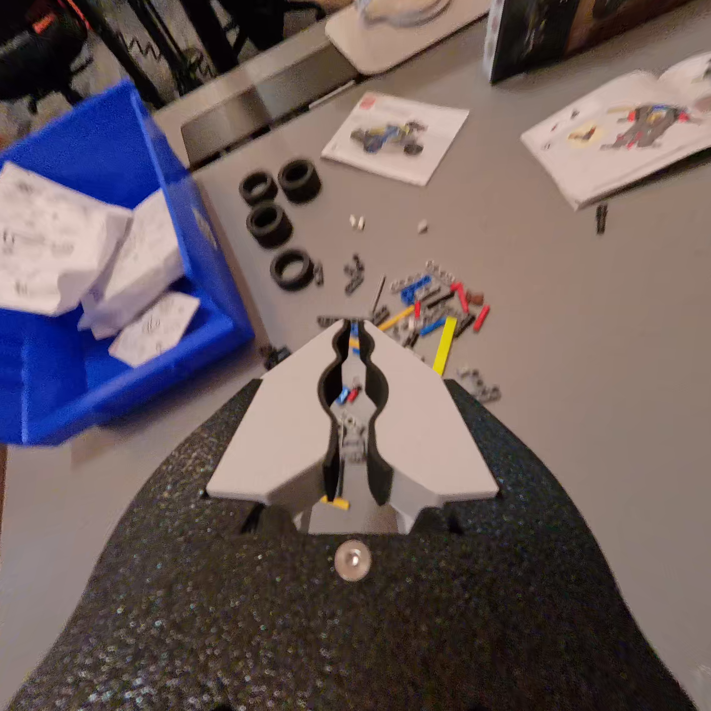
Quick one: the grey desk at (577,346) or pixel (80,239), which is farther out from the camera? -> pixel (80,239)
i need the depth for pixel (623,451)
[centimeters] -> 19.6 centimeters
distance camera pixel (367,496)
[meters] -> 0.221 meters
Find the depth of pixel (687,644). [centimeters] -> 16.1 centimeters
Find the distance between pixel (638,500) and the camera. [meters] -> 0.186 meters
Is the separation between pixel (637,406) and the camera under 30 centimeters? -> yes
